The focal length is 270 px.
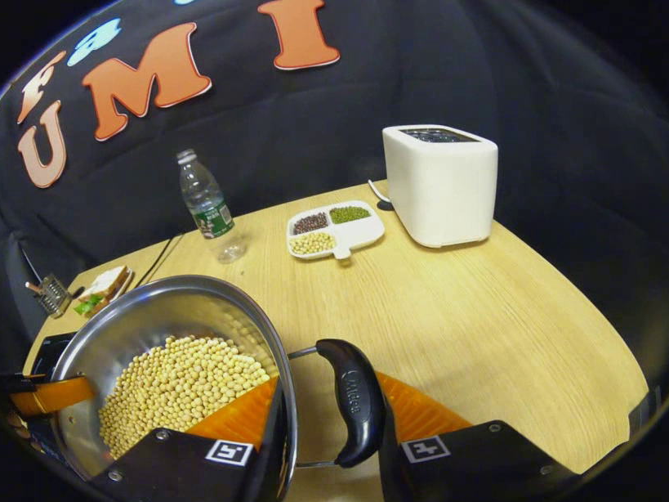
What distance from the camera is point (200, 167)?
13.88 inches

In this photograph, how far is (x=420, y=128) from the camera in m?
0.37

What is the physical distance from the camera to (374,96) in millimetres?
534

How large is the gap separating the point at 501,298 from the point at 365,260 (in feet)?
0.62

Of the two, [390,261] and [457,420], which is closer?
[457,420]

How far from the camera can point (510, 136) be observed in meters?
0.58

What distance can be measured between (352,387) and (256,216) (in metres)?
0.54

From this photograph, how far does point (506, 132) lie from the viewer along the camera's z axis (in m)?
0.58

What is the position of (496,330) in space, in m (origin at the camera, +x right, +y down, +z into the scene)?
(0.166, 0.090, 0.219)

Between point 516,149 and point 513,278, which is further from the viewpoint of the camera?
point 516,149

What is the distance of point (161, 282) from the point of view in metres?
0.20

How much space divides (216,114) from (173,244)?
1.216 ft

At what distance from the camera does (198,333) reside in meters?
0.21

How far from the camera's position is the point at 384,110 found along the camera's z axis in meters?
0.56

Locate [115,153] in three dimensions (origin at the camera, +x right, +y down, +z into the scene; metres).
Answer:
(-0.573, -0.305, 0.459)

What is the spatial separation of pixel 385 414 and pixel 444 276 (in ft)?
0.82

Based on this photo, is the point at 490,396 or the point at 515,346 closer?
the point at 490,396

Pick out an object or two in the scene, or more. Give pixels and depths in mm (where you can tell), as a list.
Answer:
- pot (158, 313): 205 mm
- cooktop (44, 348)
